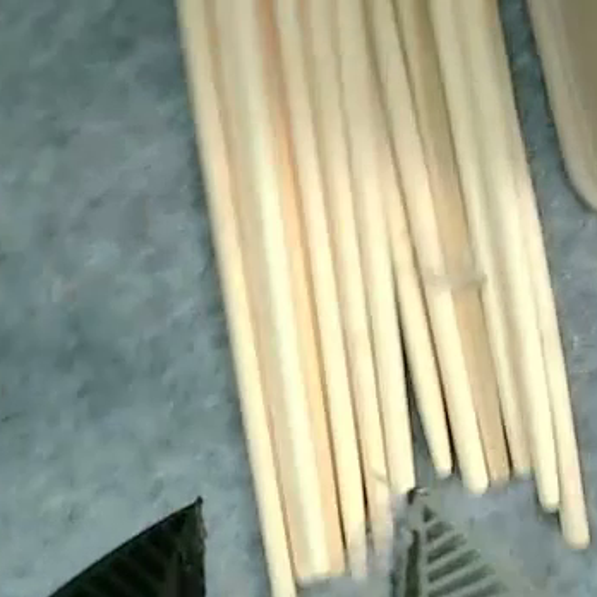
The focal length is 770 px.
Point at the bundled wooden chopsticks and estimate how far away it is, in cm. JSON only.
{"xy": [367, 292], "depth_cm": 16.1}
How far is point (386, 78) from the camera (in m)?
0.148
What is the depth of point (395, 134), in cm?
15.0
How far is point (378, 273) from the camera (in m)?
0.158
